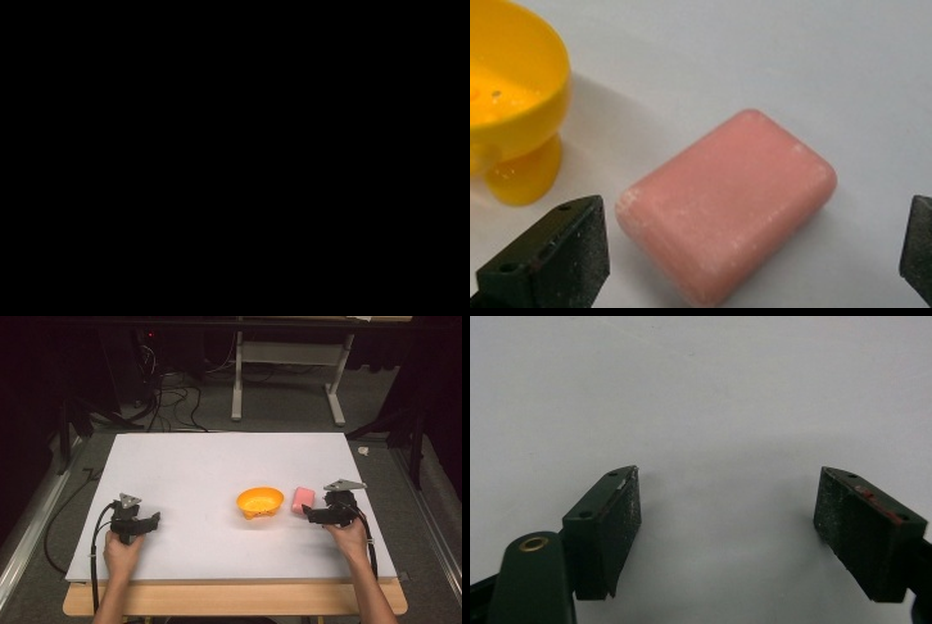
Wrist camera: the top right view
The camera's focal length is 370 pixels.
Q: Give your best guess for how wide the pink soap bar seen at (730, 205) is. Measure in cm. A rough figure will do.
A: Roughly 5 cm.
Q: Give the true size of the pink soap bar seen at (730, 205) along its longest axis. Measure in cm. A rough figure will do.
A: Roughly 7 cm.
